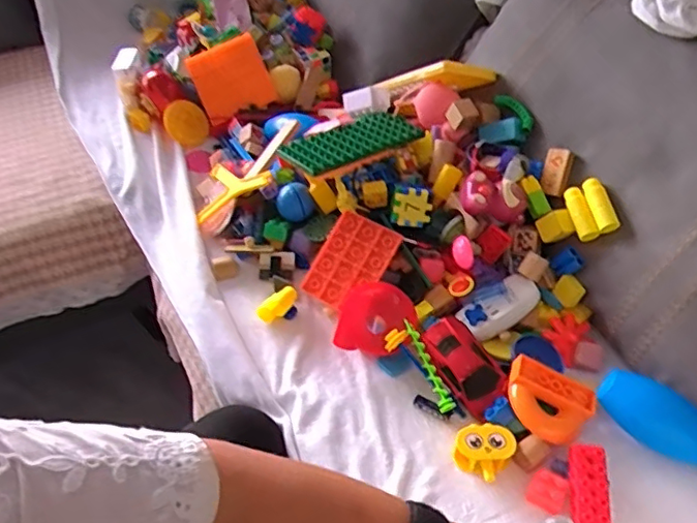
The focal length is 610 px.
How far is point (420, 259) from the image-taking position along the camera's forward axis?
794 mm

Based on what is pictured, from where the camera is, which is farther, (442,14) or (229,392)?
(442,14)

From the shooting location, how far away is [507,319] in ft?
2.43

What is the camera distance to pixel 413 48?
1.05 meters

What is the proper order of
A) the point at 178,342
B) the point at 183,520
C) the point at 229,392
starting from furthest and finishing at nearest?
the point at 178,342 → the point at 229,392 → the point at 183,520

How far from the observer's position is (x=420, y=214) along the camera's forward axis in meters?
0.79

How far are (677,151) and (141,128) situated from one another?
0.83 metres

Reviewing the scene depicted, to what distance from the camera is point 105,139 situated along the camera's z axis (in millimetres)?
1079

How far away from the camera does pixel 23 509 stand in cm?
22.1

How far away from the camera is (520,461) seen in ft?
2.10

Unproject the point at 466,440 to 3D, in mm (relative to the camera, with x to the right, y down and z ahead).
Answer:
(125, 190, 646)

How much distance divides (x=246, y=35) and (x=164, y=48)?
0.23 metres

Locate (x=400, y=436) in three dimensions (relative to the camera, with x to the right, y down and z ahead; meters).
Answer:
(0.059, 0.197, 0.685)

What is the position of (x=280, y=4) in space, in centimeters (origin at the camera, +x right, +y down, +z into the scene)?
(-13.0, -49.4, 117.2)

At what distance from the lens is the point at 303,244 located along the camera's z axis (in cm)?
85.1

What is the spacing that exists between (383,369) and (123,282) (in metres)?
0.48

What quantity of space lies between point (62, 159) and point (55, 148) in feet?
0.15

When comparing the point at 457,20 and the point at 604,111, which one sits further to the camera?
the point at 457,20

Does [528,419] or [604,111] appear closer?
[528,419]

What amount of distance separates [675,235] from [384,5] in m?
0.64

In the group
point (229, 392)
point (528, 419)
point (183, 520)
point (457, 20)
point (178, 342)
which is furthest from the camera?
point (457, 20)

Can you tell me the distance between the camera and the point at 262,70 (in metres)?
1.14

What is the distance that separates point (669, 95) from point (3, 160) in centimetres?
100.2
